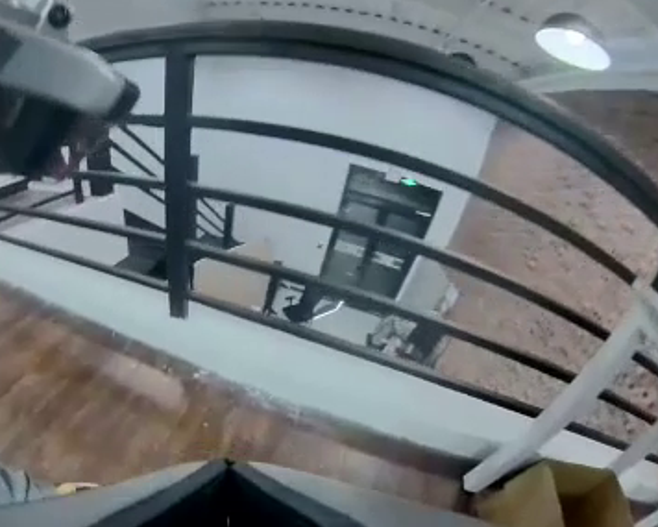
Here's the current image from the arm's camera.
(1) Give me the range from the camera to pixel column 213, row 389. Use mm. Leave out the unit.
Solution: 765
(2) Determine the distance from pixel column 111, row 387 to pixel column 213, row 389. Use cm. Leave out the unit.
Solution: 33.2
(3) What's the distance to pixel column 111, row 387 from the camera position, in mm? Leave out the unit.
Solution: 612
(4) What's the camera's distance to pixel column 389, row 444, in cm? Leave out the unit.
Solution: 80.2
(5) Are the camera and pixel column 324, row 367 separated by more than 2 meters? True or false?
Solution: false
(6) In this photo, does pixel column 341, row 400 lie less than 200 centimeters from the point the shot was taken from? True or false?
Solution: true
